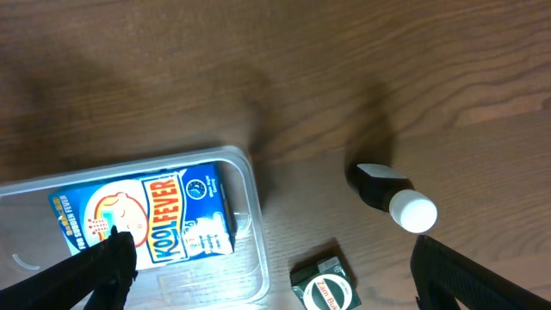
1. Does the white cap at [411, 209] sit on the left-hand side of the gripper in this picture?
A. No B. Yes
A
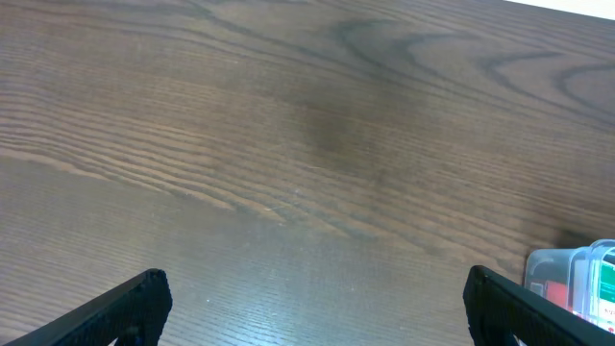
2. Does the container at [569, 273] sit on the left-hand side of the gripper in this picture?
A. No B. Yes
A
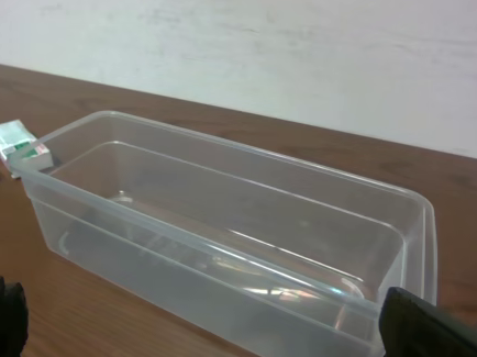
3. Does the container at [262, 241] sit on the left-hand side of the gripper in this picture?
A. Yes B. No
B
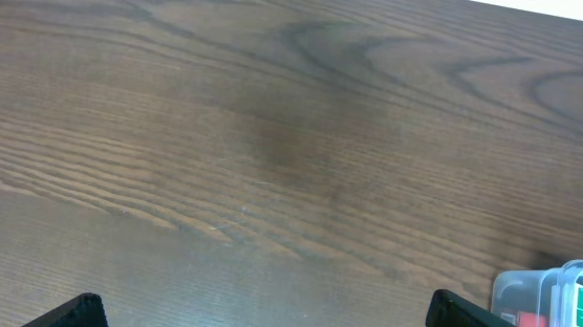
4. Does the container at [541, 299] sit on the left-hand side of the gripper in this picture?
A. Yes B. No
B
